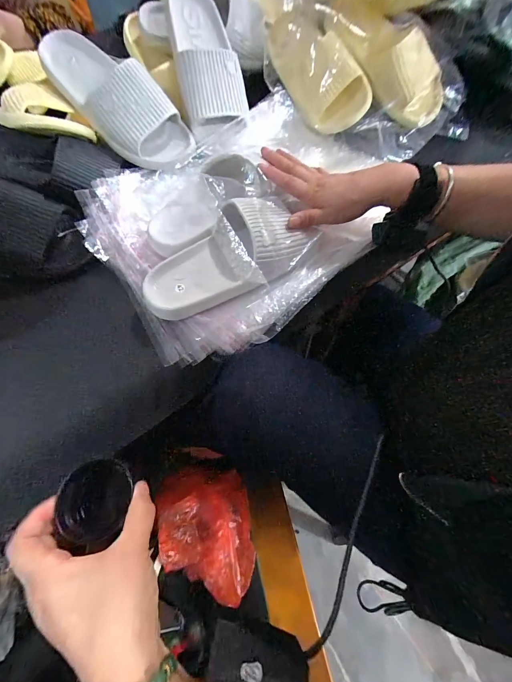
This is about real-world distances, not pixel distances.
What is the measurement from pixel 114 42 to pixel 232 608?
1.321m

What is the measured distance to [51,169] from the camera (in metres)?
0.397

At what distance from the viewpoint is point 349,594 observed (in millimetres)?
863

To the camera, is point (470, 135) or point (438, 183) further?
point (470, 135)

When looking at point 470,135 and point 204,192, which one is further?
point 470,135

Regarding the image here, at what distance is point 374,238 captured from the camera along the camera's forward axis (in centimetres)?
40.1

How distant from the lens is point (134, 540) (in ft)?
0.689

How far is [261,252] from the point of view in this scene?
13.99 inches

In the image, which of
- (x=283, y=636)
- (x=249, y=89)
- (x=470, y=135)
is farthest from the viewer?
(x=249, y=89)

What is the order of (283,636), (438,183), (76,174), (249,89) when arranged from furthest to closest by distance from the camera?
(249,89) > (76,174) > (438,183) > (283,636)

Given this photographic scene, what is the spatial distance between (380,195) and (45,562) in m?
0.485

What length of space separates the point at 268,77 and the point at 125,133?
283mm

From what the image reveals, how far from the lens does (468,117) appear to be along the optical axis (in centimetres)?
49.0

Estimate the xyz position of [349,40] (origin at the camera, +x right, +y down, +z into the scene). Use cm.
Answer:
(13.9, -44.7, 41.9)

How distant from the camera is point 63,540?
227mm

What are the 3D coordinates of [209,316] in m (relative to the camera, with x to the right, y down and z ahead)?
(-0.059, -0.033, 0.363)

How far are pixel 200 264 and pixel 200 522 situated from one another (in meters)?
0.429

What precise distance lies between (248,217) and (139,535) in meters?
0.344

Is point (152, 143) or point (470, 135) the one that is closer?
point (152, 143)

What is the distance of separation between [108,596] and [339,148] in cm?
62.7

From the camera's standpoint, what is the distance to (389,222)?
0.386 meters

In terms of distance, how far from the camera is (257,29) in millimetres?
539

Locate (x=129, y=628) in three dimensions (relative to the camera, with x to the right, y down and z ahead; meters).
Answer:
(-0.078, 0.177, 0.178)
